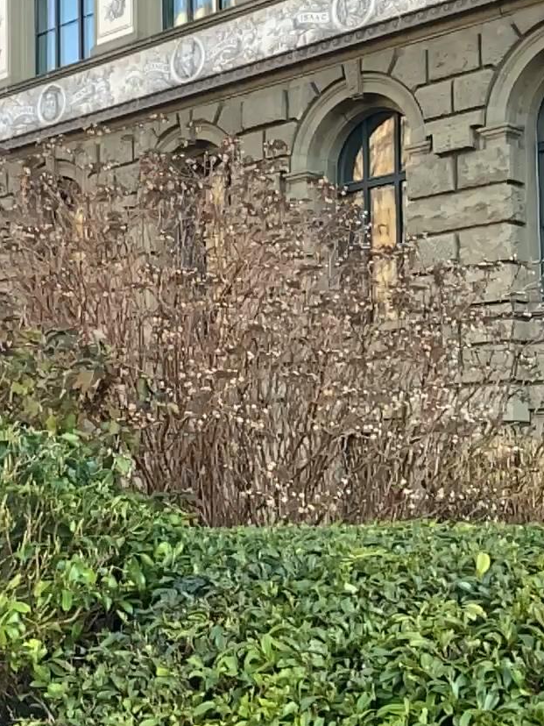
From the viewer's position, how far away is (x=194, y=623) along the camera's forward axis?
4.00m

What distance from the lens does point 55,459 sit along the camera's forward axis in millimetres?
4609

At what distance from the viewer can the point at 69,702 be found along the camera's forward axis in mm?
3764

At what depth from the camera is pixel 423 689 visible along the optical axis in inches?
130

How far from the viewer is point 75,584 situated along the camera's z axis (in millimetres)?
4218

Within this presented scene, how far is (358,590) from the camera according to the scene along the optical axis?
3.96 meters
